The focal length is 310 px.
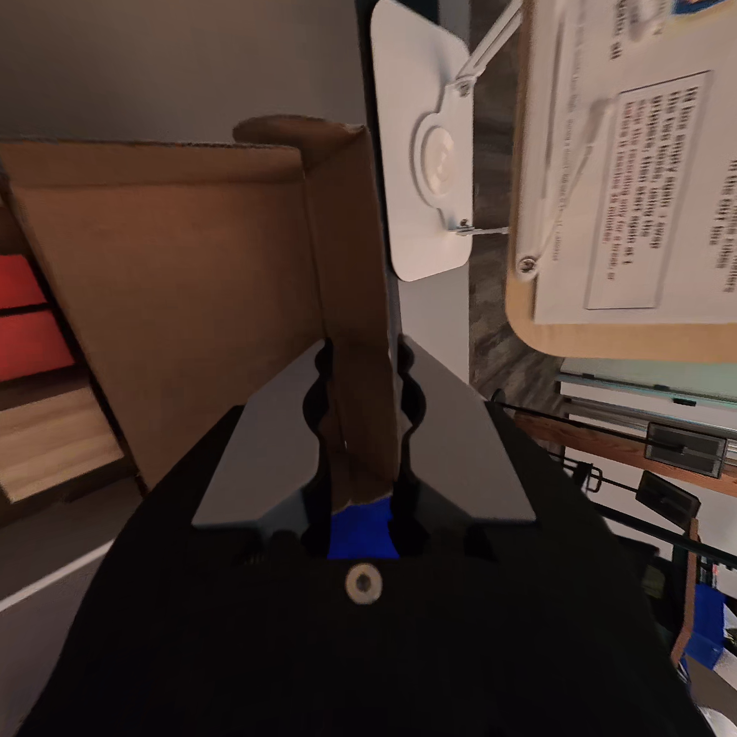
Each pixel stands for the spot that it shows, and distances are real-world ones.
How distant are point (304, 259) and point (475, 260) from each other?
6.373ft

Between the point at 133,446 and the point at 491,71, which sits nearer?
the point at 133,446

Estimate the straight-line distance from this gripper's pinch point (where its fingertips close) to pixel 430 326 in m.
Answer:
0.259

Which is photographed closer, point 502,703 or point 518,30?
point 502,703

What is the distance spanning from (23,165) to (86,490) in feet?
0.533

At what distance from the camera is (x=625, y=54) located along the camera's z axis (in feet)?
0.561

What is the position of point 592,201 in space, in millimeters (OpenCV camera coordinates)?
(145, -108, 201)

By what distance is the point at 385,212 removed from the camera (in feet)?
1.000

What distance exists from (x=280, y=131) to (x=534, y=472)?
5.65 inches

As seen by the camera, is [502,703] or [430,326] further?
[430,326]

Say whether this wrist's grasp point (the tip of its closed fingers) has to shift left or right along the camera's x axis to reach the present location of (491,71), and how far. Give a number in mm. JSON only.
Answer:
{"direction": "right", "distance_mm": 653}

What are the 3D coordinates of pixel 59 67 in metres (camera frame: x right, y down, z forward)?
(-0.141, -0.137, 0.141)

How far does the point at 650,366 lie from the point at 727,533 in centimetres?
218.9

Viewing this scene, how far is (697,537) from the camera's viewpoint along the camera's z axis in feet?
6.024

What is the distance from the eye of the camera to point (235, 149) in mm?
116

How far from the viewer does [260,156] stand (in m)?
0.123

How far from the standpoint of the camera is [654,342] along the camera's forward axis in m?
0.220

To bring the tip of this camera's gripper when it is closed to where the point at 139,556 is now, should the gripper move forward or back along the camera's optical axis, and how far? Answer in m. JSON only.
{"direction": "back", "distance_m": 0.096}

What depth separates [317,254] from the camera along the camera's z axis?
0.523 ft

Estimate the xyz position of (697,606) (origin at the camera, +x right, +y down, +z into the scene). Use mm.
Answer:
(1596, 1153, 1499)

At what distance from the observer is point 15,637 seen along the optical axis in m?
0.167

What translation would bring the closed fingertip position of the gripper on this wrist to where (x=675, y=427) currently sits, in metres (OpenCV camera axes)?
(1.770, 0.355, 1.631)

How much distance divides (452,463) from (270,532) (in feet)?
0.144

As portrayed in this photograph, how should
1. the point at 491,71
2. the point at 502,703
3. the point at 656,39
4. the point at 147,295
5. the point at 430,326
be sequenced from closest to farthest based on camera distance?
the point at 502,703
the point at 147,295
the point at 656,39
the point at 430,326
the point at 491,71

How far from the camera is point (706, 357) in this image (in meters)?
0.213

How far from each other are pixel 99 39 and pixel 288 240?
0.130m

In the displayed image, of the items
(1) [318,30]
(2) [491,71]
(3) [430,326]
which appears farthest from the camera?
(2) [491,71]
